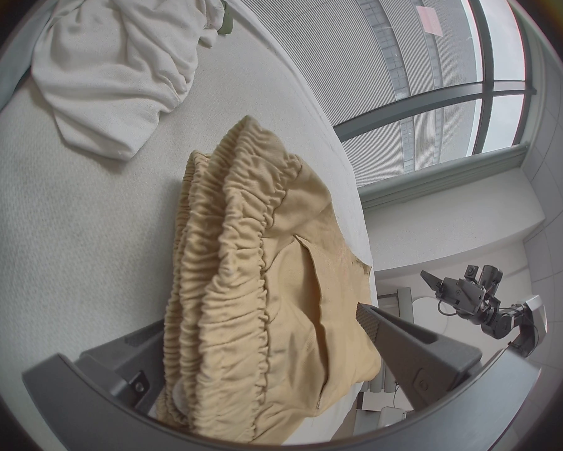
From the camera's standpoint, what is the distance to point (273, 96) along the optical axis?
8.75 inches

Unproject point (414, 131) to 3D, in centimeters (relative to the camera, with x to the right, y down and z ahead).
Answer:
(116.7, -81.9, 104.7)

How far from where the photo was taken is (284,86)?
0.955 ft

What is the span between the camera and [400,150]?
1237 millimetres

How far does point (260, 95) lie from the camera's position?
188 millimetres

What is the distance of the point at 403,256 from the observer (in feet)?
4.967

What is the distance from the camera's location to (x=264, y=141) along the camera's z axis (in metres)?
0.056

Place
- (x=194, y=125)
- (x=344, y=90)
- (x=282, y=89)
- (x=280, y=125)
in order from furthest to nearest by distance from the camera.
1. (x=344, y=90)
2. (x=282, y=89)
3. (x=280, y=125)
4. (x=194, y=125)

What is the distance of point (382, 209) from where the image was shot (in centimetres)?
178.2

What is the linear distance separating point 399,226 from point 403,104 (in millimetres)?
1266

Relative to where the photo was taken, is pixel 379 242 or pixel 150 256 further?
pixel 379 242

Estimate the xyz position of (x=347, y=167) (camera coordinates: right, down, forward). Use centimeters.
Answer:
(36.6, -32.1, 83.4)

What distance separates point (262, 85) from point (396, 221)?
2007mm

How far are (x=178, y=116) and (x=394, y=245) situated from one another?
2055 millimetres

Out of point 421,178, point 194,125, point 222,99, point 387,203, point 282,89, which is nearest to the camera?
point 194,125

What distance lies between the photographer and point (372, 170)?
1.491 m

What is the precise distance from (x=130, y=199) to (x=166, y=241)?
0.027 meters

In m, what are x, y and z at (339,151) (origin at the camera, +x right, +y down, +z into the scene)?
(0.283, -0.359, 0.726)

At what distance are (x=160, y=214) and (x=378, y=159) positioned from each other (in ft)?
5.737

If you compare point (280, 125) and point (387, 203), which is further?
point (387, 203)

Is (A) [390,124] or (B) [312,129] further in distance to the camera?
(A) [390,124]

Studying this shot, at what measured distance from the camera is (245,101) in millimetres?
153

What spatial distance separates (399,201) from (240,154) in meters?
2.130
